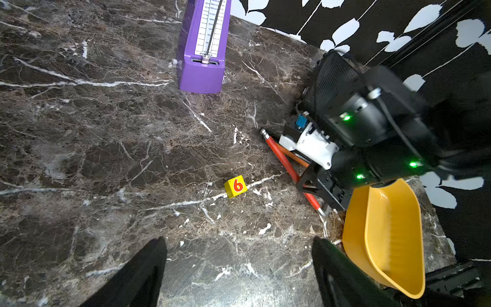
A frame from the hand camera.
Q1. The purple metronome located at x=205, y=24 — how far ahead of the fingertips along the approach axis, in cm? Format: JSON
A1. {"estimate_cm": 27.0}

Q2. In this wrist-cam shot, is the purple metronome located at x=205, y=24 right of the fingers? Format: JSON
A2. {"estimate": false}

